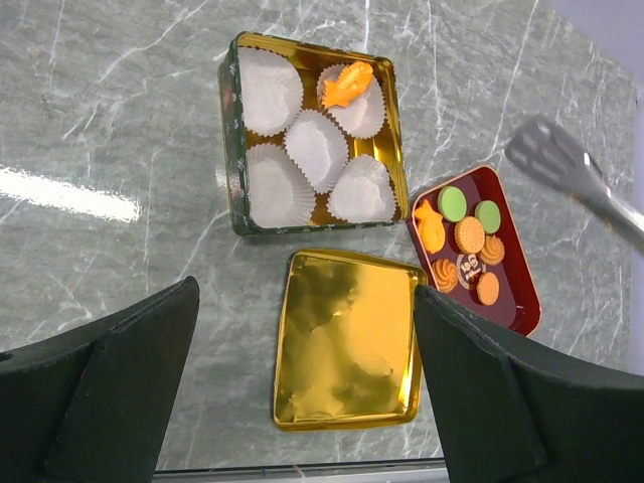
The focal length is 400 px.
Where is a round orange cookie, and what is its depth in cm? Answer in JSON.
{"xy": [470, 233], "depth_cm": 49.6}
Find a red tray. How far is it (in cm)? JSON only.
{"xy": [515, 311], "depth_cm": 54.7}
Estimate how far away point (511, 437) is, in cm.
7.3
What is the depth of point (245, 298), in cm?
36.7
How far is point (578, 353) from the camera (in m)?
0.62
